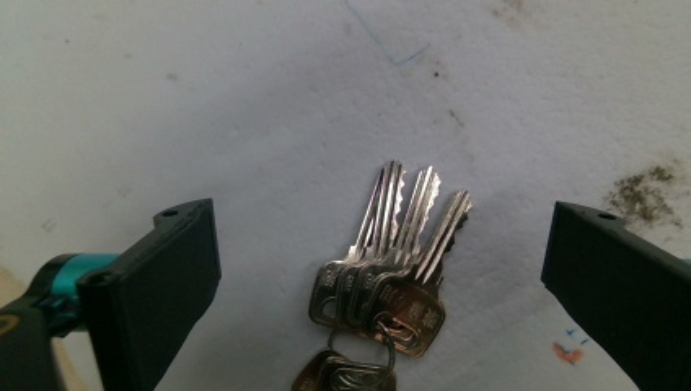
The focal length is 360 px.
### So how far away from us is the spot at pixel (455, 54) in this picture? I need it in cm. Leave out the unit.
11.5

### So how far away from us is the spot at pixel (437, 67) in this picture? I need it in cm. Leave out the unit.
11.4

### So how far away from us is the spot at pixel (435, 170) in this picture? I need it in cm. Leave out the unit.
11.2

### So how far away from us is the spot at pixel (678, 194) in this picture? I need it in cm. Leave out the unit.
11.0

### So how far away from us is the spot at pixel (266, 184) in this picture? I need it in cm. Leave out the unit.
11.2

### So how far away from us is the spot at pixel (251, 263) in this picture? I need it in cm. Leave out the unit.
11.0

